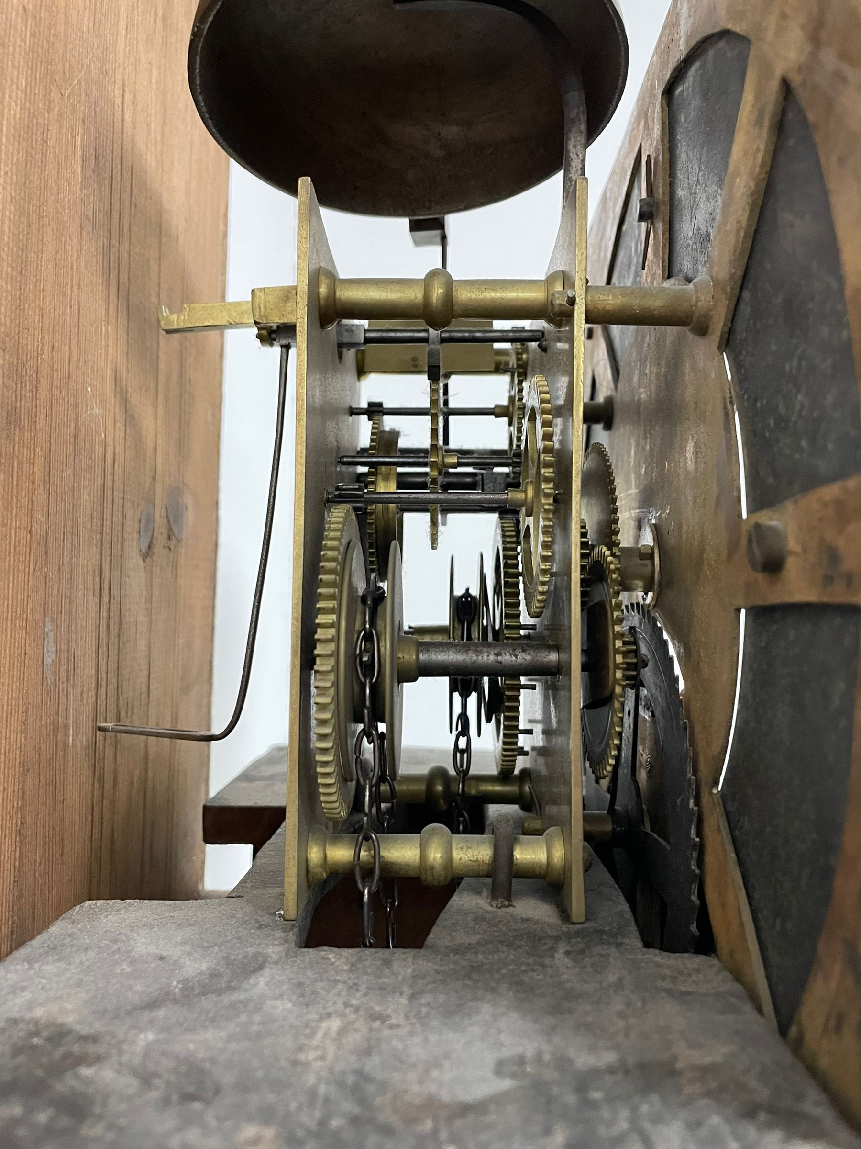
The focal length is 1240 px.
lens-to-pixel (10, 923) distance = 27.1 cm
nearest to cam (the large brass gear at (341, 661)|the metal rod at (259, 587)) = the large brass gear
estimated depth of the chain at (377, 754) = 27.7 cm
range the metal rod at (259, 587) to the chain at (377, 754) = 5.9 cm
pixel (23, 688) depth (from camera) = 27.7 cm
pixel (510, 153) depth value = 35.6 cm
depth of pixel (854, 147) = 21.7 cm
